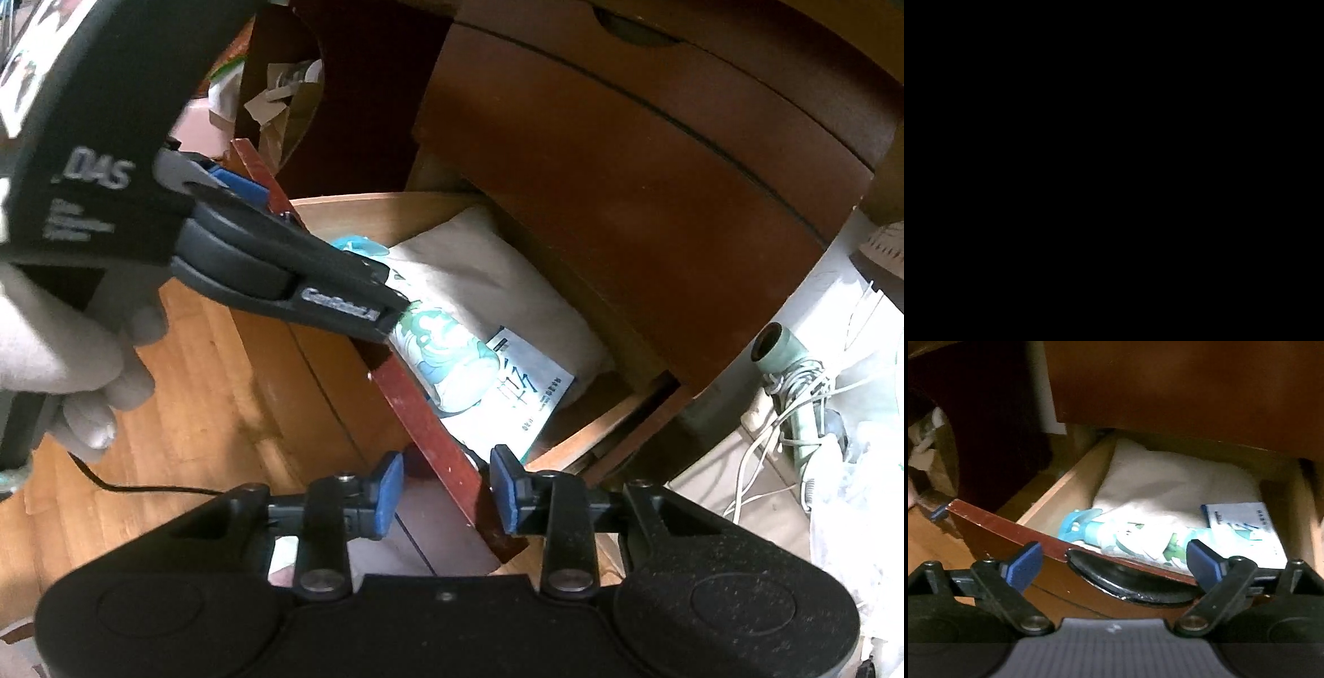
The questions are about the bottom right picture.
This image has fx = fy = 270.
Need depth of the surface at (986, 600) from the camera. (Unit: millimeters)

About 81 mm.

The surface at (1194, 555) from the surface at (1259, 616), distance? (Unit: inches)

Roughly 2.5 in in a straight line.

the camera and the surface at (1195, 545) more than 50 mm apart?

Yes.

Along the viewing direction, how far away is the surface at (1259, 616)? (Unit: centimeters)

About 6.4 cm from the camera.

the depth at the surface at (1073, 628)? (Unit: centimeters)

The camera is 6.7 cm from the surface at (1073, 628).

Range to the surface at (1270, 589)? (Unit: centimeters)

Somewhere near 9.1 cm.

